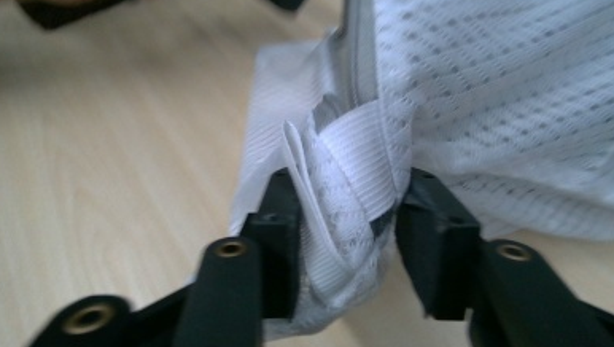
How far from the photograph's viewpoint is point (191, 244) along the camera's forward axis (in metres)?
0.21

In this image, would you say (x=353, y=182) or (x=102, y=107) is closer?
(x=353, y=182)

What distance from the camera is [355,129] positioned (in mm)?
92

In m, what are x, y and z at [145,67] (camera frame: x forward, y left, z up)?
(0.295, 0.137, 0.090)

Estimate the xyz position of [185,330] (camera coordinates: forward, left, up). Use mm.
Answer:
(51, 18, -23)

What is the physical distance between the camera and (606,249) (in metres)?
0.19

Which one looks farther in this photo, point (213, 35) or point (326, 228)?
point (213, 35)

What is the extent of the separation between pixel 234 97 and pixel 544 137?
0.699ft

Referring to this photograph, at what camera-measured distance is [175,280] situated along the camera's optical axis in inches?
7.80

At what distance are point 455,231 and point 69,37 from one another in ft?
1.26

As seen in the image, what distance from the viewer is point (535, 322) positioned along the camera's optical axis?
0.05 meters

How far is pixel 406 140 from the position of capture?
0.09 m

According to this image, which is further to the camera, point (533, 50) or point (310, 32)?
point (310, 32)

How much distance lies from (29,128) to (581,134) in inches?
13.49

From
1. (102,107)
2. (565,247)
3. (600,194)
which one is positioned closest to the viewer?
(600,194)

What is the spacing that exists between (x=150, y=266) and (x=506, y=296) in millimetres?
197

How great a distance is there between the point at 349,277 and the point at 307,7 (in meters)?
0.30

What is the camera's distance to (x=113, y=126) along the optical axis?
0.26 metres

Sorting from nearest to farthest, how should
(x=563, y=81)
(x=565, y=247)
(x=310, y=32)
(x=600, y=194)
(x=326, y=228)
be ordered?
1. (x=326, y=228)
2. (x=563, y=81)
3. (x=600, y=194)
4. (x=565, y=247)
5. (x=310, y=32)

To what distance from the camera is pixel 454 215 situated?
0.07m

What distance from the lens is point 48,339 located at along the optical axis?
53 mm

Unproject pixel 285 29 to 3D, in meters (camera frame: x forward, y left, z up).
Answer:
(0.308, 0.019, 0.129)

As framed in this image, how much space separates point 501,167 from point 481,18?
0.175 ft
